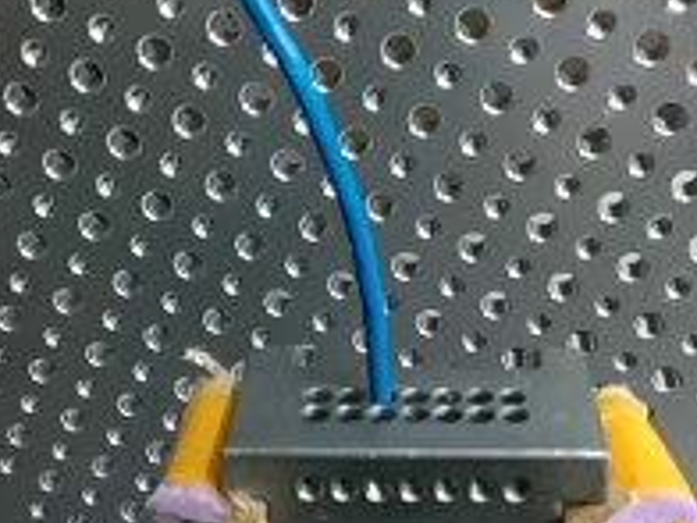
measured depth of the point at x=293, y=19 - 27 cm
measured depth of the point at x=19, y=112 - 29 cm
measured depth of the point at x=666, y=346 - 31 cm
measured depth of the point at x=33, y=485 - 36 cm
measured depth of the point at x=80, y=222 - 31 cm
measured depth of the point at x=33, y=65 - 29 cm
